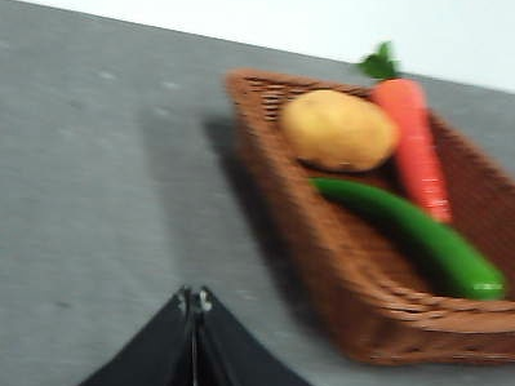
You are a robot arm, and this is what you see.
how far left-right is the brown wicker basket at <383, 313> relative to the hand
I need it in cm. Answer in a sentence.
Compared with the fingertips, the brown wicker basket at <383, 313> sits off to the side by 8.5 cm to the right.
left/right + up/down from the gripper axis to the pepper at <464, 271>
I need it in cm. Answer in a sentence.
In gripper coordinates, pointing the fingers straight at the pepper at <464, 271> calls for a shift of 15.6 cm to the right and 9.2 cm down.
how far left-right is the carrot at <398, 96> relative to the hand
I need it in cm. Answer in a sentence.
Compared with the fingertips, the carrot at <398, 96> sits off to the side by 16.9 cm to the right.
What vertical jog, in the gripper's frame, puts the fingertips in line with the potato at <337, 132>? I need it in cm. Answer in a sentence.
In gripper coordinates, the vertical correction needed to align with the potato at <337, 132> is 4.5 cm down.
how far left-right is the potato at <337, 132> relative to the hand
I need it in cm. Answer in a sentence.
Compared with the fingertips, the potato at <337, 132> sits off to the side by 10.9 cm to the right.
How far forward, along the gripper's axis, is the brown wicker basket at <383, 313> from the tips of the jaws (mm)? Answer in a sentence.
Depth-wise, along the approach, the brown wicker basket at <383, 313> lies in front of the fingers by 112 mm.
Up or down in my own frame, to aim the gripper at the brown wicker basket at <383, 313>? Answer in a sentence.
In the tool frame, the vertical direction toward the brown wicker basket at <383, 313> is down.
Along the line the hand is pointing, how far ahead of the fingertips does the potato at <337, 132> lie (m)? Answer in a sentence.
For the fingertips to be even with the potato at <337, 132>, the arm must advance 0.319 m.
